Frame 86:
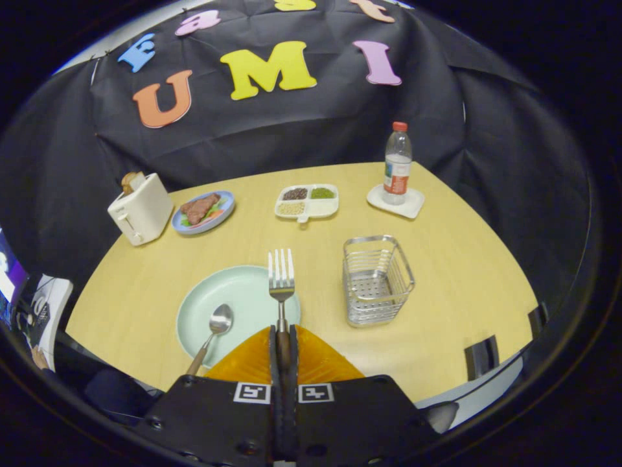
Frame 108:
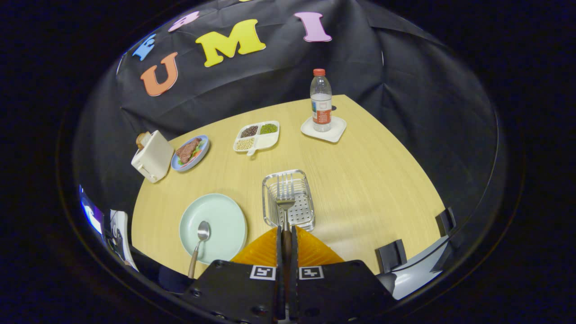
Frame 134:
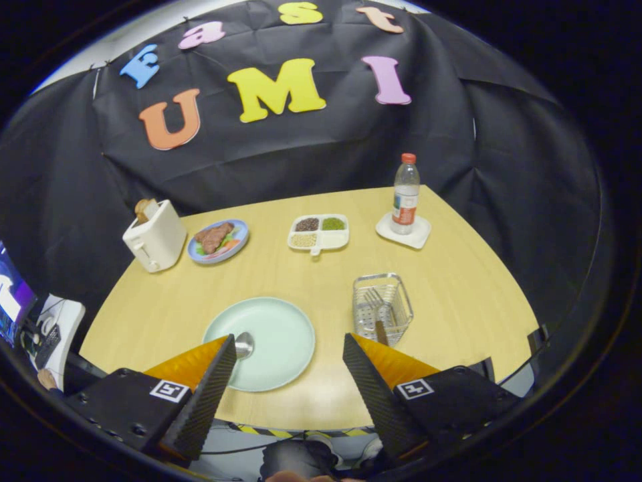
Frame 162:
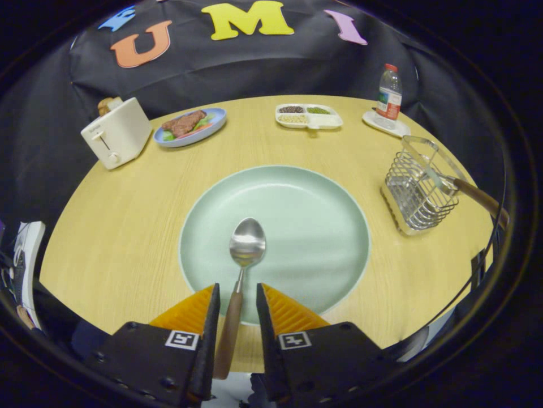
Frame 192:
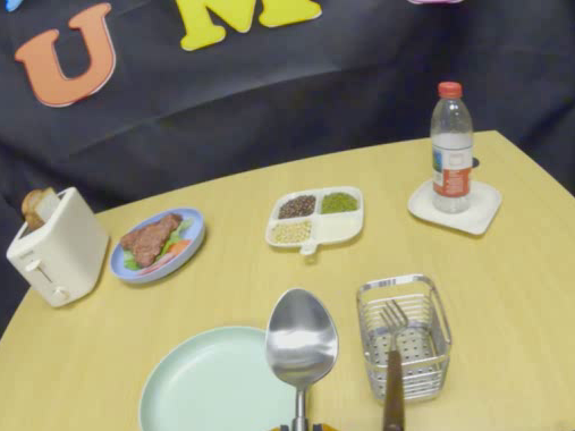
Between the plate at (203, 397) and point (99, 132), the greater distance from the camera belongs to point (99, 132).
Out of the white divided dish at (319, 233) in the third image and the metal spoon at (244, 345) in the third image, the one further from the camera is the white divided dish.
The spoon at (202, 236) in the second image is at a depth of 24.1 centimeters.
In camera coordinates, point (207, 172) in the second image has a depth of 40.2 centimeters.
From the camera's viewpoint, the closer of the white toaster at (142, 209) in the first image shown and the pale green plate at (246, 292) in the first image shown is the pale green plate.
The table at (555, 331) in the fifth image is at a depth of 30.1 centimeters.
